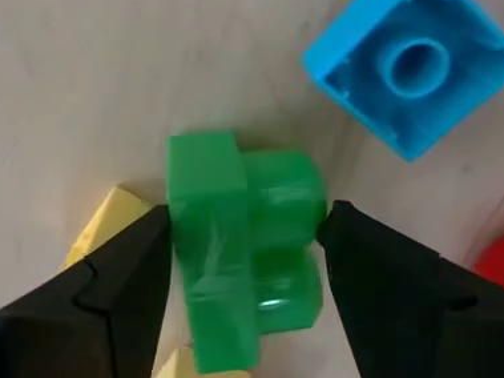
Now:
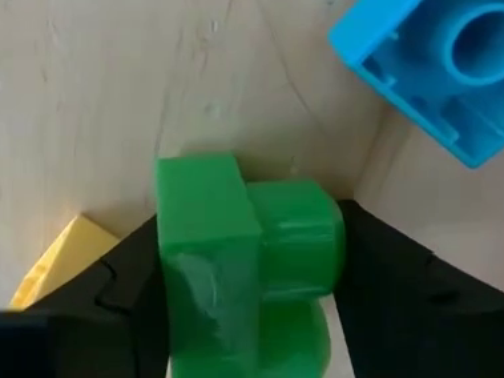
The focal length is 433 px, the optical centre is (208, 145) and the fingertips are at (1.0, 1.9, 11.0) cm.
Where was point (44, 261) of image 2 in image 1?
[89, 230]
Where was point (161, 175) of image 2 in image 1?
[171, 149]
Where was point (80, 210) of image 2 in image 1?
[116, 183]
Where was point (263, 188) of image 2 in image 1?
[257, 156]
